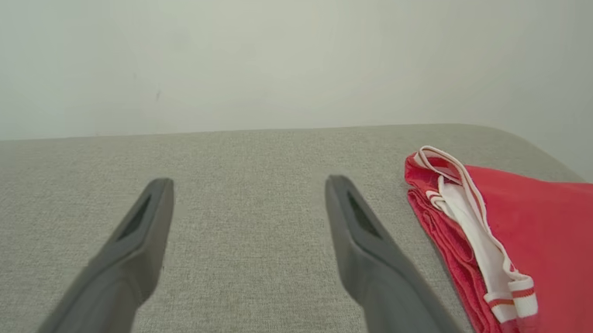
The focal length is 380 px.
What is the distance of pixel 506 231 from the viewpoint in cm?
26.0

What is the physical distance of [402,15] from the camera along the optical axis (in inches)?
24.39

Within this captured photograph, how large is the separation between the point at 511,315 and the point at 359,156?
0.749ft

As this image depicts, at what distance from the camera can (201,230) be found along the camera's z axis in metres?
0.29

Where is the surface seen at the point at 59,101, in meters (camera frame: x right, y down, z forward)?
(-0.405, -0.113, 0.622)

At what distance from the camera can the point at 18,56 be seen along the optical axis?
1.916 feet

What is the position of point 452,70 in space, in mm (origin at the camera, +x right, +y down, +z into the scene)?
(259, -160, 666)

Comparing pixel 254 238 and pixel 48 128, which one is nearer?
pixel 254 238

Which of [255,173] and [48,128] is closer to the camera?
[255,173]

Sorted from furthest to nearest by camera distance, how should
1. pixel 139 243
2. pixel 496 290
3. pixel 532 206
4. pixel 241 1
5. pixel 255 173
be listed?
pixel 241 1 → pixel 255 173 → pixel 532 206 → pixel 496 290 → pixel 139 243

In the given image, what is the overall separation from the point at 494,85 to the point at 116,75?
0.64m

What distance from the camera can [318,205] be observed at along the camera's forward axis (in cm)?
32.8

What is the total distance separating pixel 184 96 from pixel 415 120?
15.91 inches

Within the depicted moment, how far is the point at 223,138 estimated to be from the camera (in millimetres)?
460

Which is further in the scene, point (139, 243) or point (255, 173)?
point (255, 173)

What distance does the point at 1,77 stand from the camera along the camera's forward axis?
23.45 inches

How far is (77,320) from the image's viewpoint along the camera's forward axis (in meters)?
0.06

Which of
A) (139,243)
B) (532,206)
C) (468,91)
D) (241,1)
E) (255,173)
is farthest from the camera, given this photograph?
(468,91)

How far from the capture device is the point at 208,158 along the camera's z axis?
40.3 centimetres

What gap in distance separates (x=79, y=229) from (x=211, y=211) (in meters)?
0.11

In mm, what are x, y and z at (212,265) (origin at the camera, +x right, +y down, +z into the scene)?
(-59, 69, 262)

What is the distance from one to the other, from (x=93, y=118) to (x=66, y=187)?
1.122ft
